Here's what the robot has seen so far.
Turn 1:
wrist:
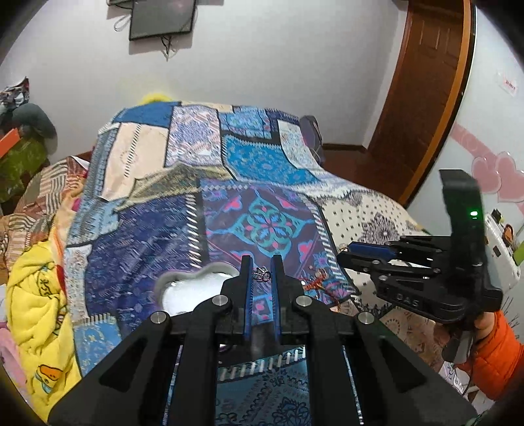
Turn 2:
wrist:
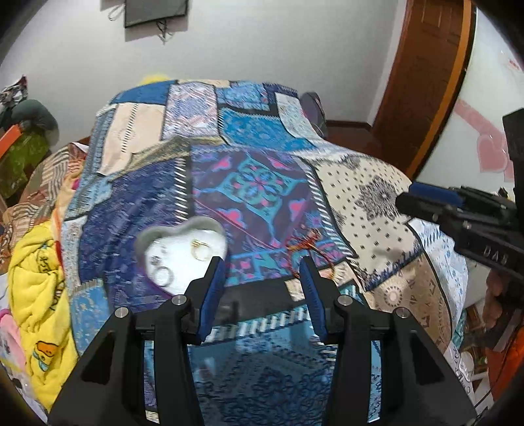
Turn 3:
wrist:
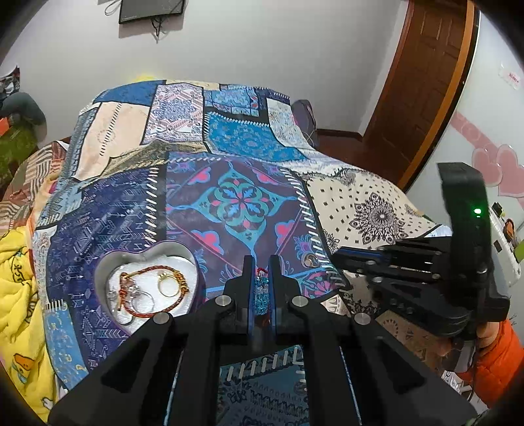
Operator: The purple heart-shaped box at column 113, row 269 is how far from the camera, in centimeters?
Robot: approx. 14.3 cm
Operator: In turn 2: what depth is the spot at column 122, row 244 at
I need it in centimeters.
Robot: approx. 20.4 cm
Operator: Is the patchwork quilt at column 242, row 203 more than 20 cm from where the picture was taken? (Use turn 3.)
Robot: yes
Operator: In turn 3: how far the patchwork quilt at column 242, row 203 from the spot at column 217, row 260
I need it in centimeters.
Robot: approx. 7.8 cm
